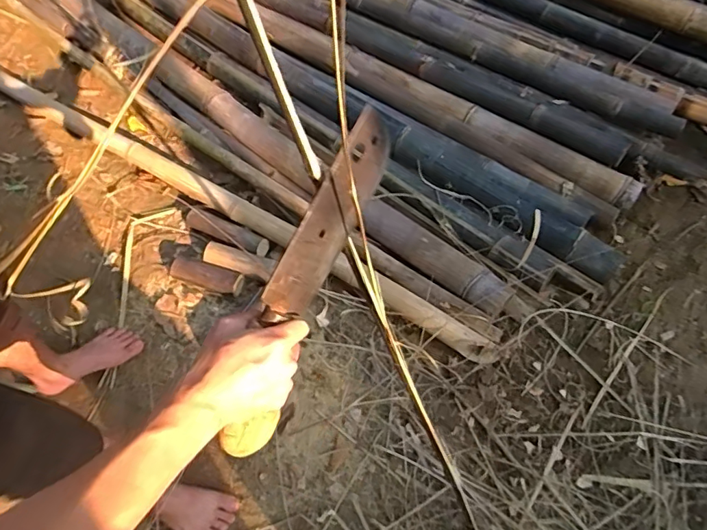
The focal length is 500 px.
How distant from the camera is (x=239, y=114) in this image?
5.264 ft

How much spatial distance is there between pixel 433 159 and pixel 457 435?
0.759 meters

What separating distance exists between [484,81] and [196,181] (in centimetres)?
95.5

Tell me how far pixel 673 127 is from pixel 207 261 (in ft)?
4.706

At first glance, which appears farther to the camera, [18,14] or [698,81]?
[18,14]

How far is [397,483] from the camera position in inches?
43.48

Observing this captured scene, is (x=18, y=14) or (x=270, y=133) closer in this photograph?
(x=270, y=133)

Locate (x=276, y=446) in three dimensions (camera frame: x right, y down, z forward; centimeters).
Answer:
(-17.8, 42.1, 116.0)

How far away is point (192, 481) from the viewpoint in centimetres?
112.3

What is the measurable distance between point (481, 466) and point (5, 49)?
221.2 centimetres

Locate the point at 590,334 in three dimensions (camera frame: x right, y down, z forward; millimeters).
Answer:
(593, 174, 1256)

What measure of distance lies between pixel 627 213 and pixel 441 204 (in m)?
0.573

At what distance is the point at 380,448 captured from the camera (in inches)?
44.79

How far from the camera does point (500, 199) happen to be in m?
1.358

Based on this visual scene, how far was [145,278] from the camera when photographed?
1.382 m

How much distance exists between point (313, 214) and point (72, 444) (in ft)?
1.406

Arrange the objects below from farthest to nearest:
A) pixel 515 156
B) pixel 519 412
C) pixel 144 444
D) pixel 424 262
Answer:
1. pixel 515 156
2. pixel 424 262
3. pixel 519 412
4. pixel 144 444

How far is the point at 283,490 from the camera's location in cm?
111.5

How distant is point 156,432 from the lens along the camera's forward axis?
0.404 metres

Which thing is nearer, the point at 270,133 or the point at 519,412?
the point at 519,412

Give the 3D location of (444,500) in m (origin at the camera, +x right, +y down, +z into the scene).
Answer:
(0.195, 0.502, 1.069)

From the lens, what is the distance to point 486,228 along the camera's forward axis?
4.406ft

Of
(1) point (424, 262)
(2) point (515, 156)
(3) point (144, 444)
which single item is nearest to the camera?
(3) point (144, 444)
